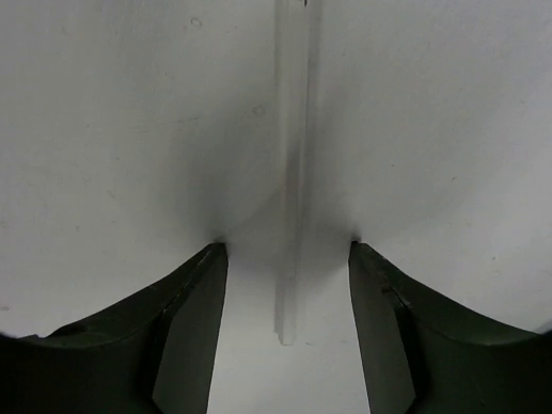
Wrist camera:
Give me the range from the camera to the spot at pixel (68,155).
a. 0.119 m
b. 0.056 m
a
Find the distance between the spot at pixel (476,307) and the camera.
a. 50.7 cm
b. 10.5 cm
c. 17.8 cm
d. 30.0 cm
c
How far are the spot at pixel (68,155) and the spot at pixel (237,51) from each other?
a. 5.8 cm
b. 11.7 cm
a
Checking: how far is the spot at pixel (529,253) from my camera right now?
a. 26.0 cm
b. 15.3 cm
b
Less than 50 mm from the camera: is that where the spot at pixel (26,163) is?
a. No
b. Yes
a
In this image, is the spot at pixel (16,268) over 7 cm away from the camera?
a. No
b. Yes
b
